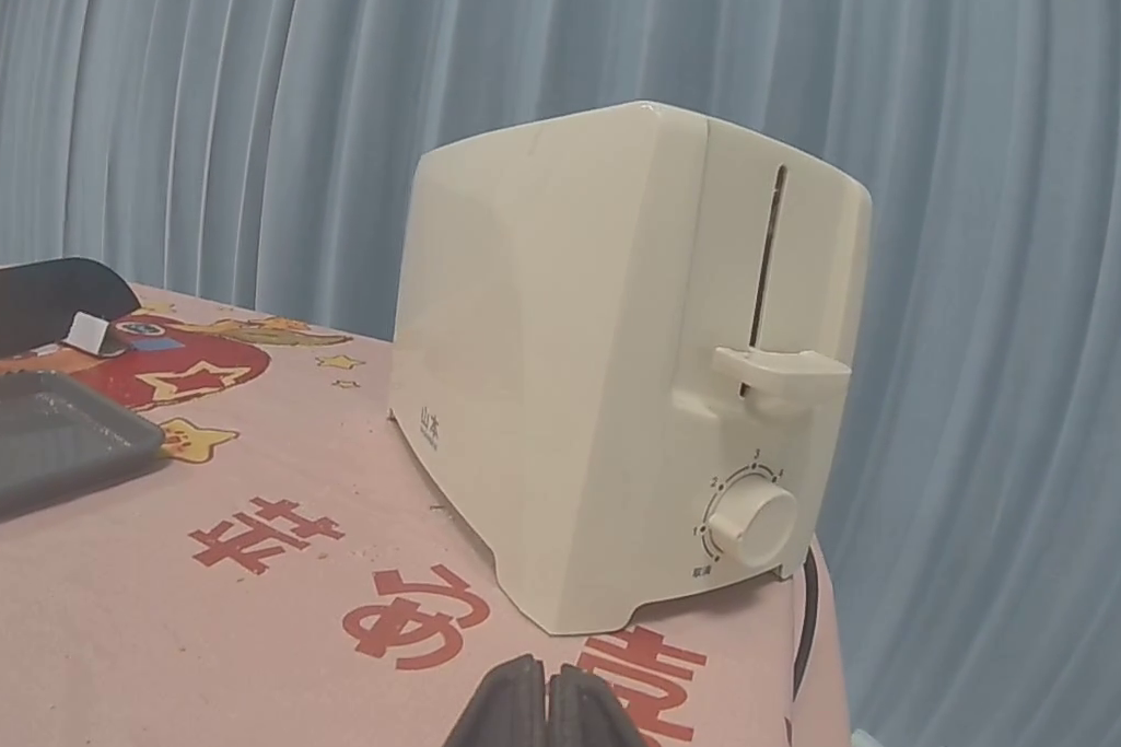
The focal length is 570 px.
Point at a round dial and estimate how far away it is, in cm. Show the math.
Position in the image: (752, 515)
Edges: (732, 560), (771, 482)
Size in the image = sqrt((771 - 732)^2 + (560 - 482)^2) = 87 px
Physical size ≈ 2.7 cm
Depth = focal length * physical size / size in the image = 570 * 2.7 / 87 = 17.7 cm
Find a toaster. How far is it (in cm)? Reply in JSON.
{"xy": [629, 288], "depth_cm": 14.4}
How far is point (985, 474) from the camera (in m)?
0.78
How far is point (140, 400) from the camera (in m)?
0.29
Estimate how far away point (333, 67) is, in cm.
108.8
